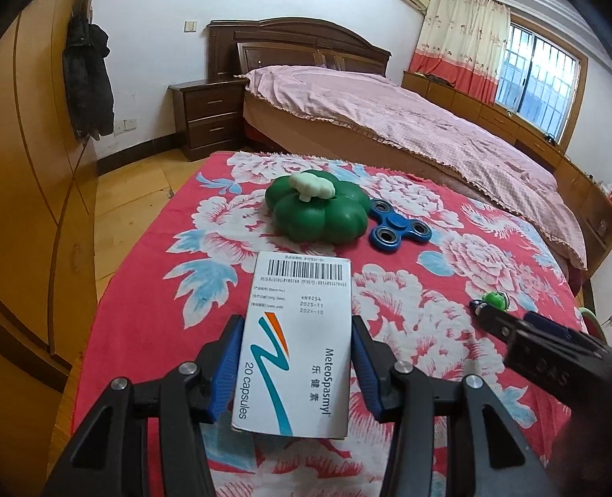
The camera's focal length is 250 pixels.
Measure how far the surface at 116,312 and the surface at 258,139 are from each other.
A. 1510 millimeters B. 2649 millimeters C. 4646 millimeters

A. 1510 millimeters

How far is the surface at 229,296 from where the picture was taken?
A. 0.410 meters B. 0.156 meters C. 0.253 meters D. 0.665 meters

B. 0.156 meters

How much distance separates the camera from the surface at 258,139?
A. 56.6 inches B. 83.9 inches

A. 56.6 inches

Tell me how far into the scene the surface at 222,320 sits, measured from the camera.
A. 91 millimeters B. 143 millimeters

B. 143 millimeters

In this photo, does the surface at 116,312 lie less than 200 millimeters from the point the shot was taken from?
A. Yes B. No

A. Yes

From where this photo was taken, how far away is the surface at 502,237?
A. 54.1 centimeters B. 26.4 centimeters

B. 26.4 centimeters

